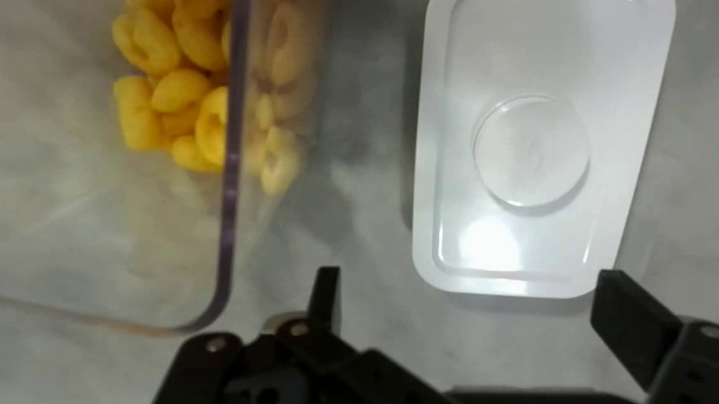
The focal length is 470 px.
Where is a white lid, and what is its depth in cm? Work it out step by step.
Position in the image: (543, 69)
Edge pixels: (417, 138), (643, 150)
Size in pixels = √((643 - 417)² + (150 - 138)²) = 226 px
True size ≈ 12.0 cm
Depth = focal length × true size / size in pixels = 470 × 12.0 / 226 = 25.0 cm
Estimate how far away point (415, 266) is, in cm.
28.3
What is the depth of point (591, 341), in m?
0.305
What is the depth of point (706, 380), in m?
0.091
